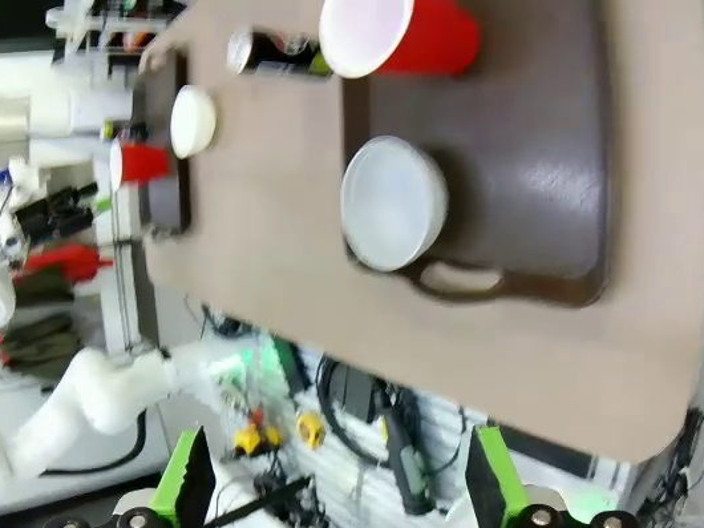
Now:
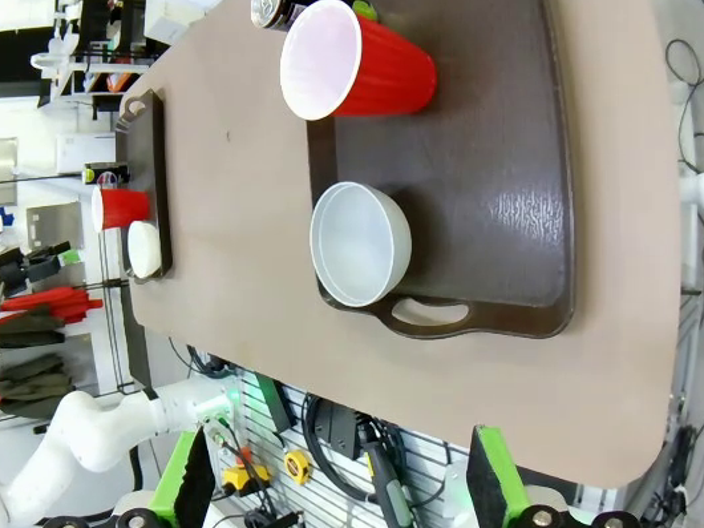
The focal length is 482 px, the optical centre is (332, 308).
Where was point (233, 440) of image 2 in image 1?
[244, 403]
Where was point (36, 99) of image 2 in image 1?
[50, 57]
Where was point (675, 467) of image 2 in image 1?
[680, 449]
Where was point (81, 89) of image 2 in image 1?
[96, 48]
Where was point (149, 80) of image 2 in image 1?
[171, 36]
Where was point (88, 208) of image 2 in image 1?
[103, 165]
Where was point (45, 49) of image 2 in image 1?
[61, 5]
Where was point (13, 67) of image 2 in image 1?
[28, 26]
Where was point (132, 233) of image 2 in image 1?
[152, 188]
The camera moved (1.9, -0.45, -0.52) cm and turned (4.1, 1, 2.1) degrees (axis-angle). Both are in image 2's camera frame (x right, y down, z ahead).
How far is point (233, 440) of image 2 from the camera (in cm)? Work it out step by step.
Match in image 1: (244, 403)
Lens distortion: small
With the camera's turn undone = (244, 403) rotated by (-4.1, -1, -2.1) degrees = (238, 443)
Disparity in x = 238 − 233 = 5 px, too small to triangulate
Depth by eye ≈ 108.3 cm
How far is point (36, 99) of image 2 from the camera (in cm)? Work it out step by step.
Match in image 1: (50, 57)
Lens distortion: too large to triangulate
Depth by eye ≈ 346.9 cm
